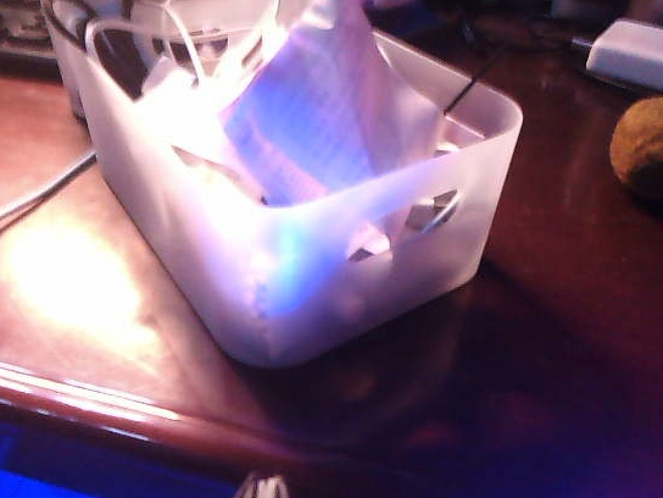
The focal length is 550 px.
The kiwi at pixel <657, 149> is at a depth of 32.8 cm.
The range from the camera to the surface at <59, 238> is 29.7 cm.
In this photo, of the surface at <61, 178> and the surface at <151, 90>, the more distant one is the surface at <61, 178>.
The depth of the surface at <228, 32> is 34.9 cm.
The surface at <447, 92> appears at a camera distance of 28.1 cm.
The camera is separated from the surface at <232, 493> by 21.2 cm.
